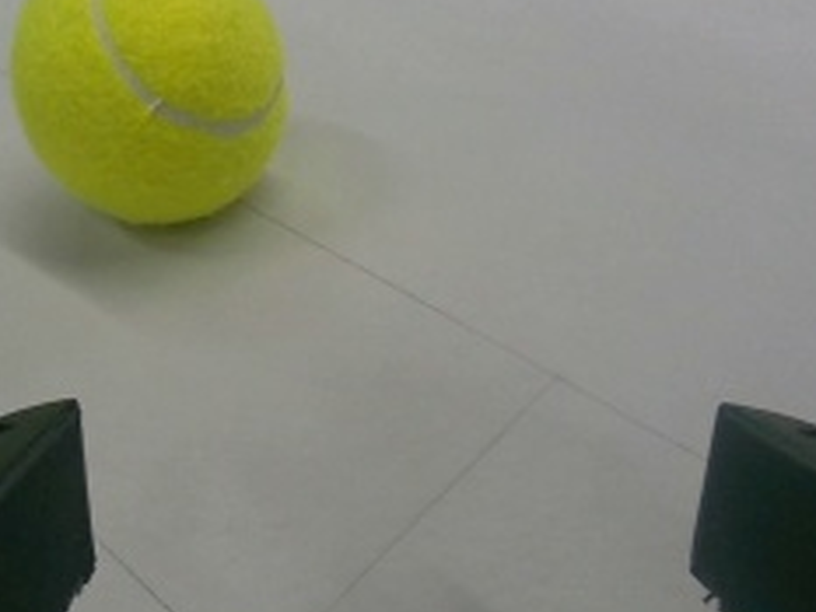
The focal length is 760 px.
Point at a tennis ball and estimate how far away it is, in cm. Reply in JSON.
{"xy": [148, 89], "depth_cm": 16.2}
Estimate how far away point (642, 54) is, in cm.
26.7
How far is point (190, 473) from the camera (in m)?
0.153
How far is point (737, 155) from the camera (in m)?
0.224
